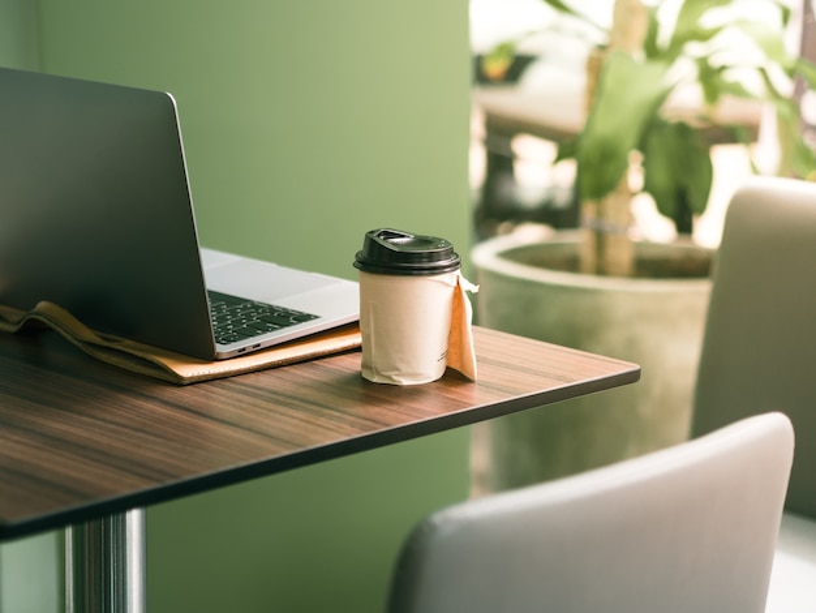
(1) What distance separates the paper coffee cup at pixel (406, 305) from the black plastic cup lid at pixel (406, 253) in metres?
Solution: 0.04 m
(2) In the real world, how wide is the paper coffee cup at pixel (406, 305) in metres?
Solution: 0.08 m
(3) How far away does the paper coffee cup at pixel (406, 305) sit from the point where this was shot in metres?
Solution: 1.58 m
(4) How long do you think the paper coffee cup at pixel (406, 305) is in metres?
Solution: 0.12 m
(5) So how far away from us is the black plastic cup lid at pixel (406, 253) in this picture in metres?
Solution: 1.57 m
